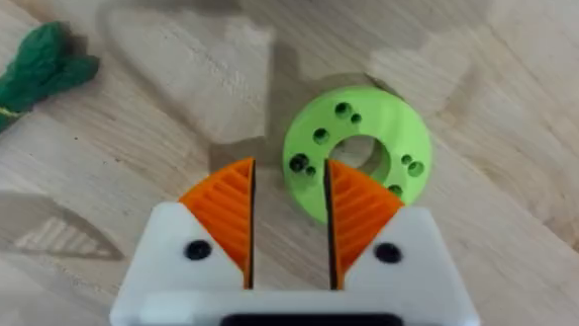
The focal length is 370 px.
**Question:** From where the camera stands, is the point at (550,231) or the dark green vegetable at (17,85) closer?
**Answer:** Going with the dark green vegetable at (17,85).

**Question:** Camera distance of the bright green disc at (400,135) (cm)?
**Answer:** That's 21.2 centimeters.

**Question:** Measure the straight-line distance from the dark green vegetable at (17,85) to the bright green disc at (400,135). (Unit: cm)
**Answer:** Roughly 20.8 centimeters.

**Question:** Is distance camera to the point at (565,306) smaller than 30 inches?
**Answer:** Yes.

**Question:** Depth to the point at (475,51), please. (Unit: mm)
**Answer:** Roughly 218 millimeters.

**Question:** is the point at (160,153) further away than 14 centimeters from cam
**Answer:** Yes.

